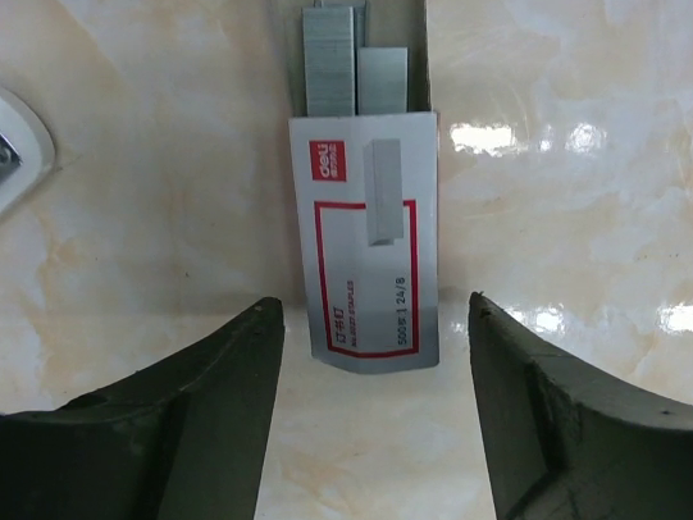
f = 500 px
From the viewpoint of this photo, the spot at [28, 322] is 15.7 cm away.
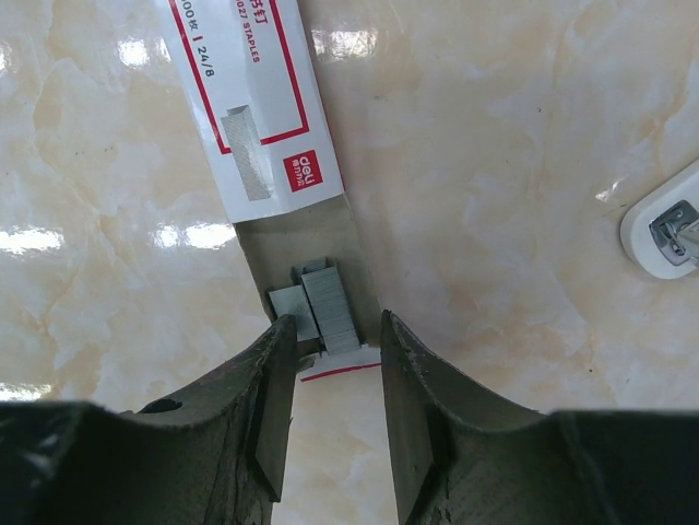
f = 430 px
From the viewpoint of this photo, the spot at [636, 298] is 15.5 cm away.
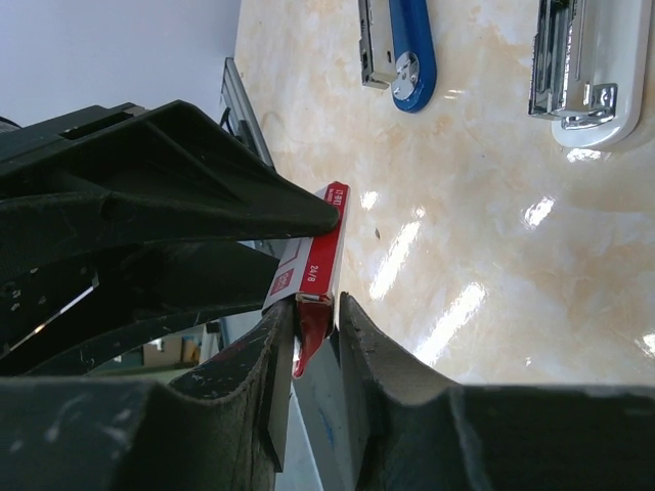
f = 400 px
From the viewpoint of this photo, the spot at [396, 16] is 24.8 cm away.
